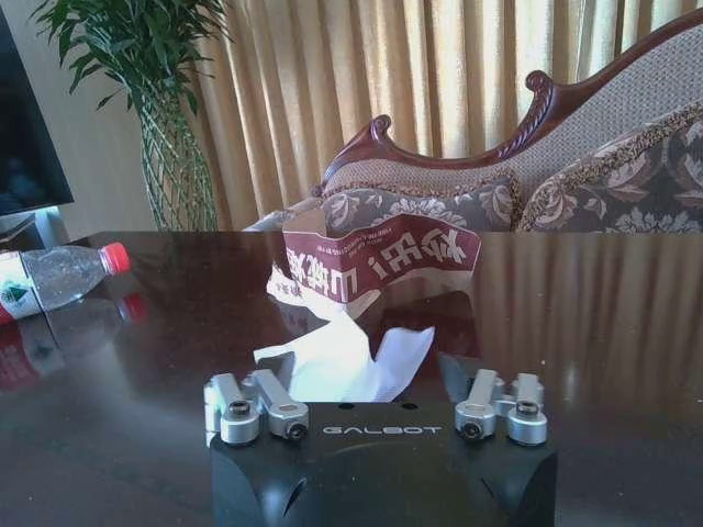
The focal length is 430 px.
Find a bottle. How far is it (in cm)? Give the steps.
Location: (40, 280)
Opposite edges: (59, 247), (66, 303)
Size in pixels = sqrt((66 - 59)**2 + (303 - 247)**2) = 56 px
Real size ~ 5.7 cm
Depth = focal length * real size / size in pixels = 430 * 5.7 / 56 = 43.8 cm
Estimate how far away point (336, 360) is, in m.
0.233
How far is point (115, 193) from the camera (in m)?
2.641
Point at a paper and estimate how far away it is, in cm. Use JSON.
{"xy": [335, 370], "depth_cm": 22.9}
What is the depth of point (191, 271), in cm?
47.8
